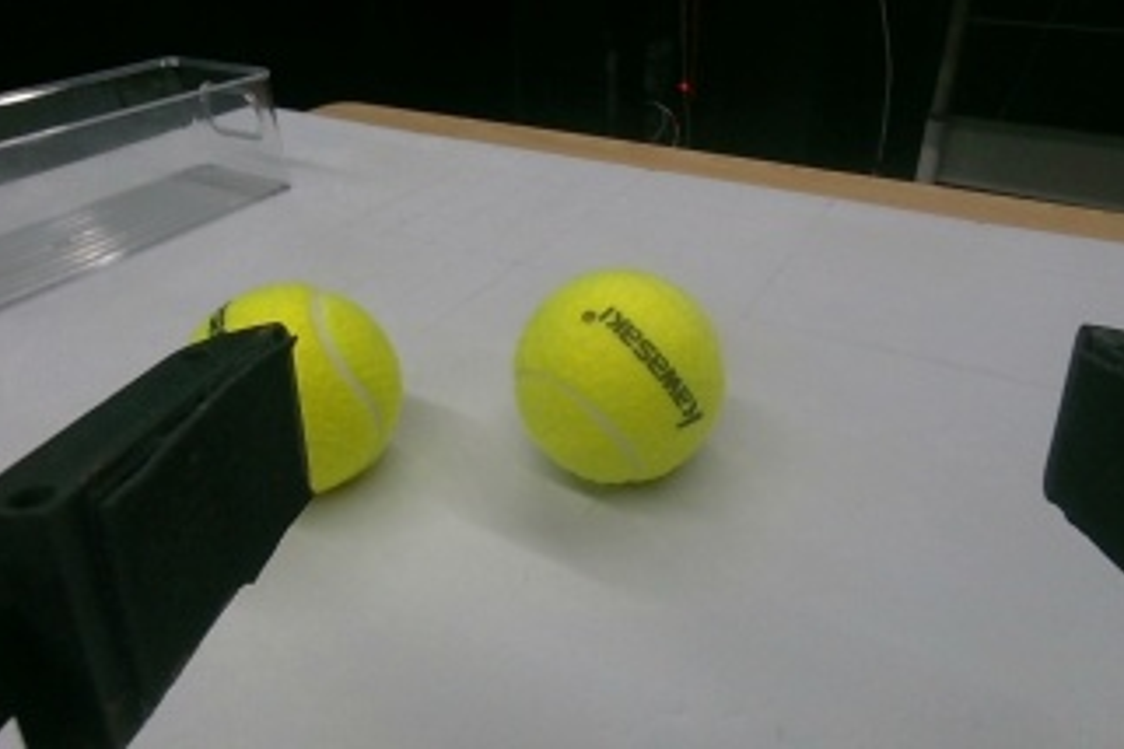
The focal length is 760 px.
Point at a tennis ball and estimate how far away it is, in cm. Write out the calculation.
Location: (621, 372)
Edges: (619, 271), (619, 481)
Size in the image = 481 - 271 = 210 px
True size ≈ 6.2 cm
Distance = focal length · true size / size in the image = 760 · 6.2 / 210 = 22.4 cm
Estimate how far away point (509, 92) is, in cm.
147.3
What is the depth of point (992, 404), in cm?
27.6
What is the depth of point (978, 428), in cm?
26.5
